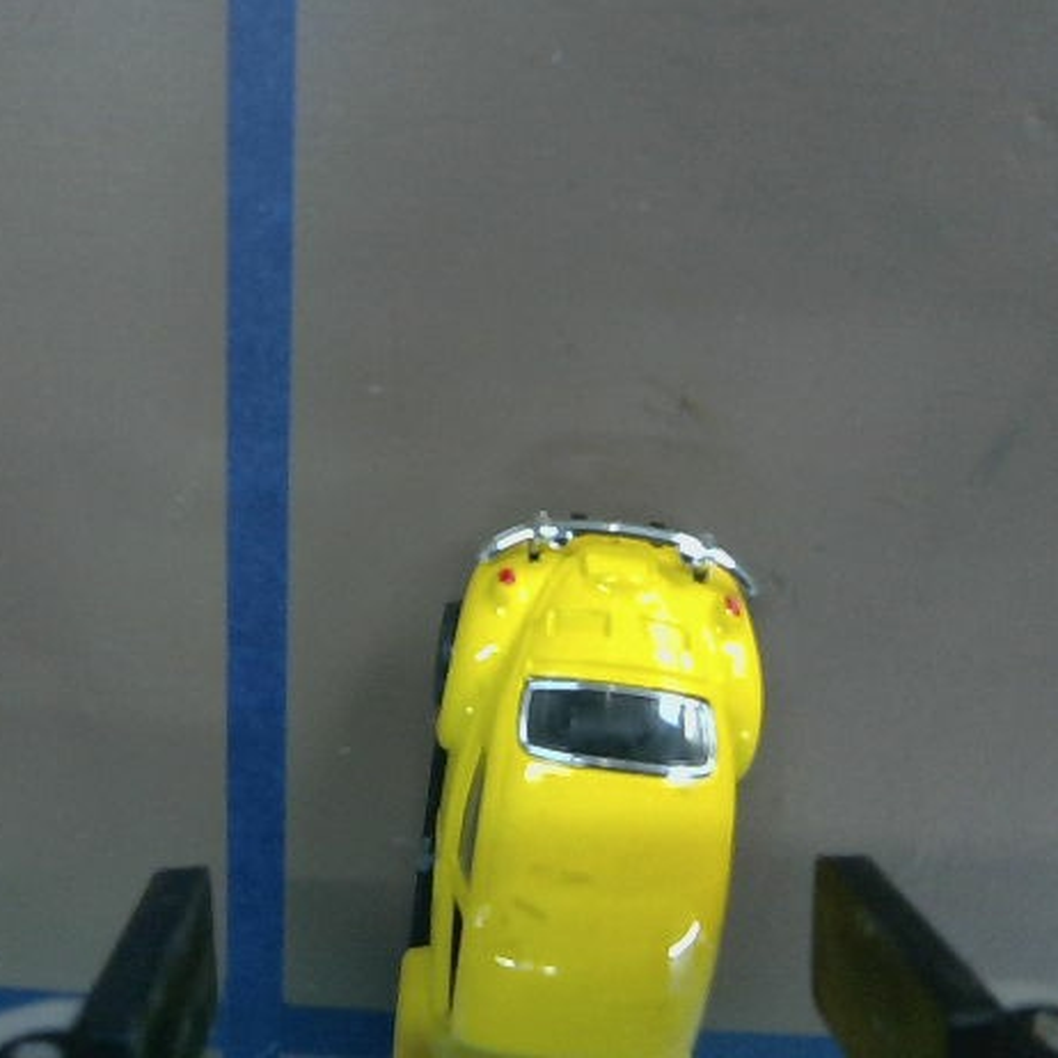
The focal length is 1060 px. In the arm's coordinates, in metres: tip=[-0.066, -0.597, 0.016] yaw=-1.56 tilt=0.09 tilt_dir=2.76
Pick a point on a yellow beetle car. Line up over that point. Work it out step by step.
Yellow beetle car: at (598, 656)
Spot straight below the gripper: (509, 899)
Error right in the picture ≈ 0.012 m
Error up in the picture ≈ 0.040 m
Picture right, in the arm's axes = (cos(yaw), sin(yaw)) = (cos(-1.56), sin(-1.56)) = (0.011, -1.000)
Picture up, in the arm's axes = (-sin(yaw), cos(yaw)) = (1.000, 0.011)
Move = error right * picture right + error up * picture up = 0.012 * (0.011, -1.000) + 0.040 * (1.000, 0.011) = (0.040, -0.012) m
New position = tip + move = (-0.066, -0.597) + (0.040, -0.012) = (-0.026, -0.609) m
Distance to move = sqrt(0.040^2 + (-0.012)^2) = 0.042 m
Lined up before the move (within 0.02 m)? 0.042 >= 0.02, so no
